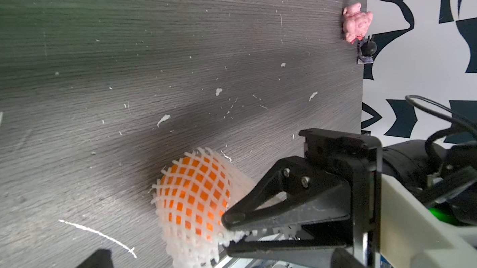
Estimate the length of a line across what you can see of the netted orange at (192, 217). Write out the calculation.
True size ≈ 8.3 cm
Edge pixels: (166, 247), (235, 168)
Size in the image = sqrt((235 - 166)^2 + (247 - 168)^2) = 105 px
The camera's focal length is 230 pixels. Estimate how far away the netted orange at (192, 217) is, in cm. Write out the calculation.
Distance = focal length * true size / size in the image = 230 * 8.3 / 105 = 18.2 cm
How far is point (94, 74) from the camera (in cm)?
17.0
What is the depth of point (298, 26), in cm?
35.4
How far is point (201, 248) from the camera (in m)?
0.163
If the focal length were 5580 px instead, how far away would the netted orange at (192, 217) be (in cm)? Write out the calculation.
Distance = focal length * true size / size in the image = 5580 * 8.3 / 105 = 441.1 cm
